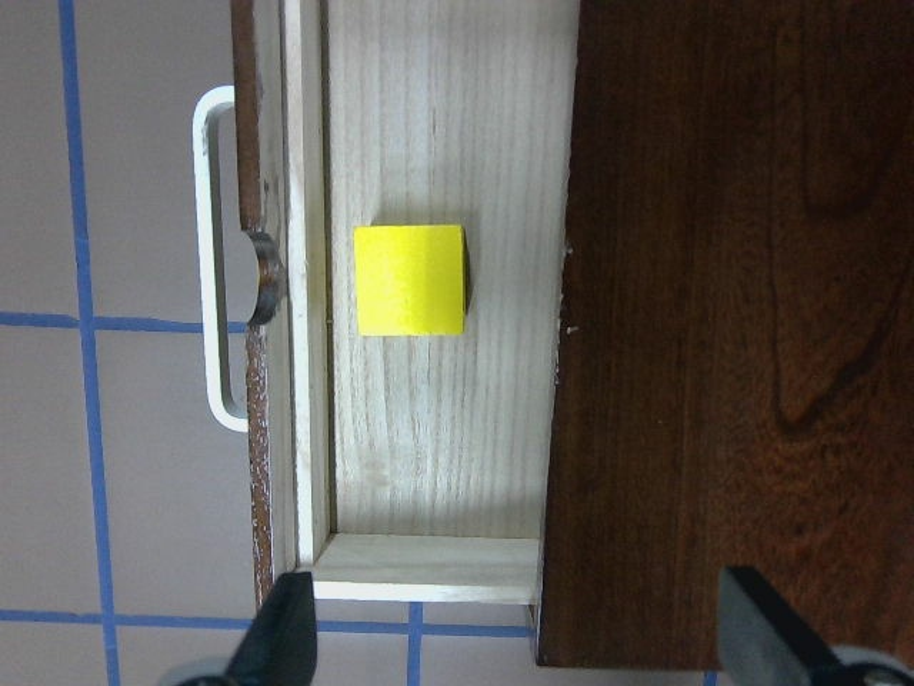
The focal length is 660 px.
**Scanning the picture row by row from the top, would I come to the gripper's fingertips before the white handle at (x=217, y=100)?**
No.

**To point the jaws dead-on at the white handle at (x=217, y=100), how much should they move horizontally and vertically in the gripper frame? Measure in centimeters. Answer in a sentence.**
The alignment correction needed for the white handle at (x=217, y=100) in the gripper's own frame is 12.4cm left and 15.1cm up.

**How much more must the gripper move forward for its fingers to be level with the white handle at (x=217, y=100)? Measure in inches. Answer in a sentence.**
Projected onto the approach axis, the distance from the fingertips to the white handle at (x=217, y=100) comes to 6.2in.

